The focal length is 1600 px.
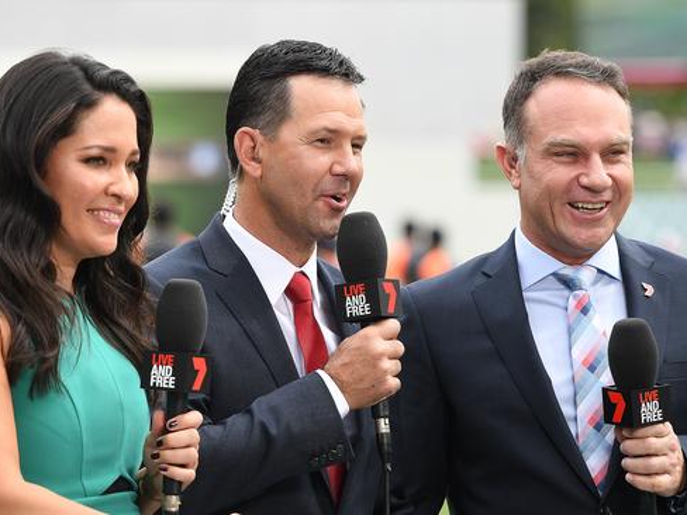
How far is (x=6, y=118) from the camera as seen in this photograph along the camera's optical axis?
3.69 m

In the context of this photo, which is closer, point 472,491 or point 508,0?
point 472,491

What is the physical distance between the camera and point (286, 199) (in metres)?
4.26

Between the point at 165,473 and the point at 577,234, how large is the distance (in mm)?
1430

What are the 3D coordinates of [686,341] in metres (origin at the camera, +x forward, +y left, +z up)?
(4.32, -0.92, -0.23)

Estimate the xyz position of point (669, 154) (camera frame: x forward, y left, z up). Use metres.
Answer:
(36.60, -7.43, 2.36)

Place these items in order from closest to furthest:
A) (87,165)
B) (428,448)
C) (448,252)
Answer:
(87,165) < (428,448) < (448,252)

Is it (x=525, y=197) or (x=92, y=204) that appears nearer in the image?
(x=92, y=204)

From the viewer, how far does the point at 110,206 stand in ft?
12.5

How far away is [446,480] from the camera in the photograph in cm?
454

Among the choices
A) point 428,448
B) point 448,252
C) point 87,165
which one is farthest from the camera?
point 448,252

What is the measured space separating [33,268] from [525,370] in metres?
1.41

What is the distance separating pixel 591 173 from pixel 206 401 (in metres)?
1.20

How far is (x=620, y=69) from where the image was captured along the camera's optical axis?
4460 millimetres

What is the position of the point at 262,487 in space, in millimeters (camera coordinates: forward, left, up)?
(3982, 201, -572)

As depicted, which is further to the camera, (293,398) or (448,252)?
(448,252)

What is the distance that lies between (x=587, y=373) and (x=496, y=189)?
91.9 feet

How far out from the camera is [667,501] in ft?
13.6

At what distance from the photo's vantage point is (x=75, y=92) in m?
3.75

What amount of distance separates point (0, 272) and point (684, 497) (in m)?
1.81

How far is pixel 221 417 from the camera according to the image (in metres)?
4.06

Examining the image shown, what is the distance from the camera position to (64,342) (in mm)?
3689

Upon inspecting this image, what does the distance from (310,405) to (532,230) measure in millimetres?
936
